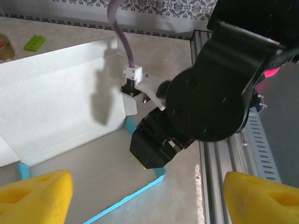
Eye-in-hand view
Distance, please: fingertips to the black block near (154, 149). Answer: 134 millimetres away.
